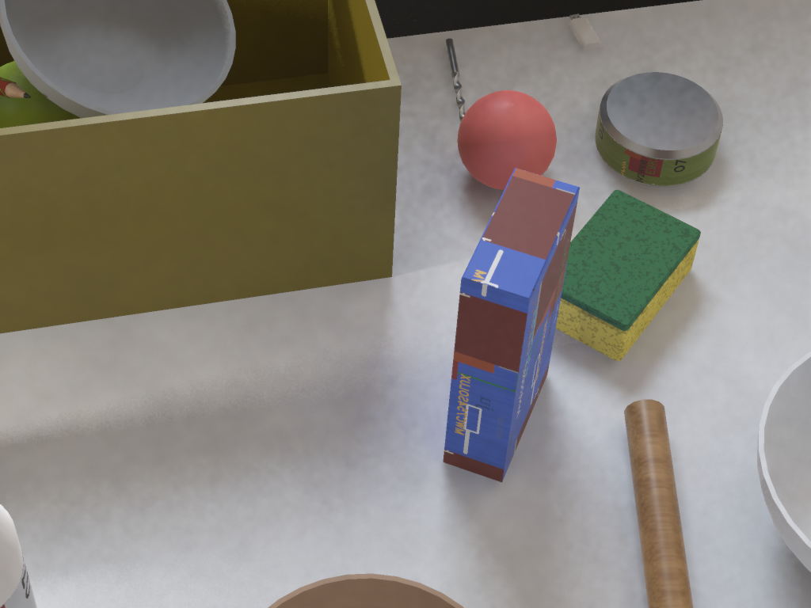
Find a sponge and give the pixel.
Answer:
(622, 273)

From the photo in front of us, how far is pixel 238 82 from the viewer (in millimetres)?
1186

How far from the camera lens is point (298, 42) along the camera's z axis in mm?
1169

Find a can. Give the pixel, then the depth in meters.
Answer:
(658, 129), 1.128 meters

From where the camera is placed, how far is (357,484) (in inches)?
38.54

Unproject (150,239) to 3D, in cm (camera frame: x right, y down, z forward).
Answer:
(-15.4, -3.9, 100.4)

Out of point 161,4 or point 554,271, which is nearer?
point 554,271

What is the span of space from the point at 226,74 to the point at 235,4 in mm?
151

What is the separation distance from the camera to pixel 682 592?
913 mm

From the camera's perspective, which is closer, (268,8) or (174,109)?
(174,109)

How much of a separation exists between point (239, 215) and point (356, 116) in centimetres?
10.0

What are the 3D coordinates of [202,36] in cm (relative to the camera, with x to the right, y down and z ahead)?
(-12.6, -16.6, 103.0)

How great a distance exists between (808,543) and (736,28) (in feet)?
1.635

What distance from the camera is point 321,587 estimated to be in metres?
0.899

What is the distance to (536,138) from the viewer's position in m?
1.090

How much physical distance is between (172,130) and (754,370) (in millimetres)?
393

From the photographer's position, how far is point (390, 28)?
150.3 centimetres

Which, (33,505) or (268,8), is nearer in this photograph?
(33,505)

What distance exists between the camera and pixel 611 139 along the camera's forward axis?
3.709ft
